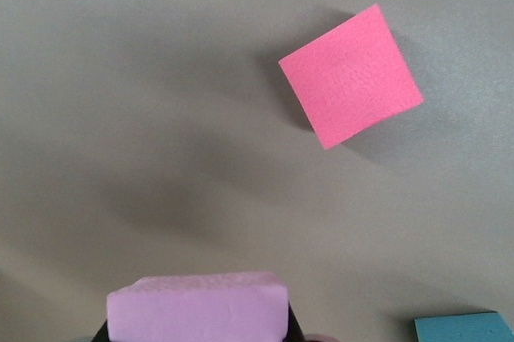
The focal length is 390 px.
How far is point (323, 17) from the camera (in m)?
0.265
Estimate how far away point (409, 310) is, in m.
0.300
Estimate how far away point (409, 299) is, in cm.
29.7
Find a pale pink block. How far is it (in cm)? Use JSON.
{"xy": [349, 76], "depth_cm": 21.5}
